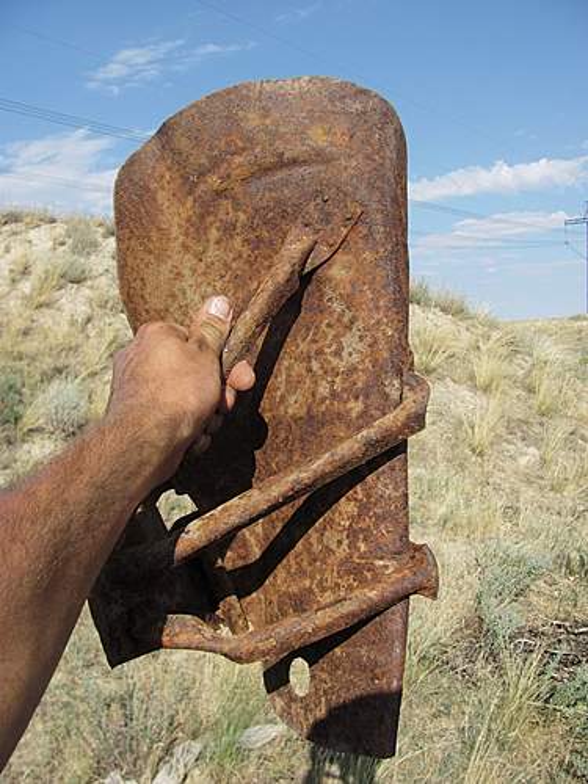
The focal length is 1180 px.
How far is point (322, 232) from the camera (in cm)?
74.6
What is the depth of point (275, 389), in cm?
76.5
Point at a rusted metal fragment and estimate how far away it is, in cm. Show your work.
Pixel: (300, 384)
Endpoints: (262, 83), (309, 737)
Size in the image = √((309 − 262)² + (737 − 83)²) = 656 px
Physical size ≈ 42.0 cm
Depth = focal length × physical size / size in the image = 1180 × 42.0 / 656 = 75.5 cm
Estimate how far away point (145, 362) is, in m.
0.666
